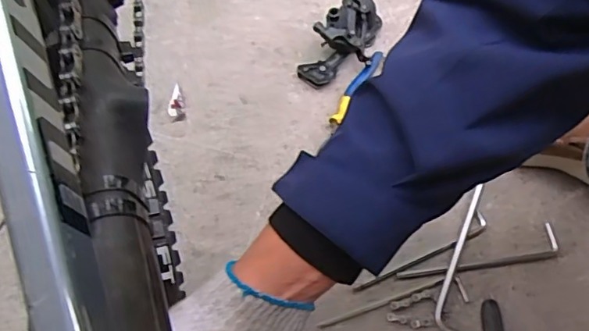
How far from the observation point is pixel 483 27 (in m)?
0.299

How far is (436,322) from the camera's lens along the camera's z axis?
547 millimetres

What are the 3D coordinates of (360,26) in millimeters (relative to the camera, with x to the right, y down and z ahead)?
(84, -178, 668)

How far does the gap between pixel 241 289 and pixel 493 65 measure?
0.198 metres

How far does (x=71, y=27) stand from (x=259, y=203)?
38.7 cm

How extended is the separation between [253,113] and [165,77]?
0.125 meters

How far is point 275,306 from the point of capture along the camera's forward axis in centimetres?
33.1

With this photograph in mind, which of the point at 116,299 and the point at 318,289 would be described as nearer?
the point at 116,299

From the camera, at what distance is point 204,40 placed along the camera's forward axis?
71.1 centimetres

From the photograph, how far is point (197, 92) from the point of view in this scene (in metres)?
0.674

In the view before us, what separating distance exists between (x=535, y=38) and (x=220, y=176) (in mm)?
408

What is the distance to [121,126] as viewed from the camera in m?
0.246

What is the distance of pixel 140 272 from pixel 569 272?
0.517m

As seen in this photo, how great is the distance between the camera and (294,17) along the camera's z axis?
2.381 feet

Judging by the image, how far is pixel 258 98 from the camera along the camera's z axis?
2.207 feet

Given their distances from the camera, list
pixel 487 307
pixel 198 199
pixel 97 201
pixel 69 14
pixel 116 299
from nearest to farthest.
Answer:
pixel 116 299
pixel 97 201
pixel 69 14
pixel 487 307
pixel 198 199

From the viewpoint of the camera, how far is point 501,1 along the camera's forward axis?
0.289 meters

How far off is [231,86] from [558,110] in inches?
17.67

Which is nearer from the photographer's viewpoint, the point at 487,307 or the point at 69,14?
the point at 69,14

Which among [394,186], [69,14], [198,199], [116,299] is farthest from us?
[198,199]

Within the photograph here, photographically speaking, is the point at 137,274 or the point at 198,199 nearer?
the point at 137,274

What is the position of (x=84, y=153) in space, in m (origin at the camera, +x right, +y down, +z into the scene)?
(-0.092, -0.005, 0.229)

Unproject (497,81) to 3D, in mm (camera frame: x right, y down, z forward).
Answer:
(114, -47, 294)
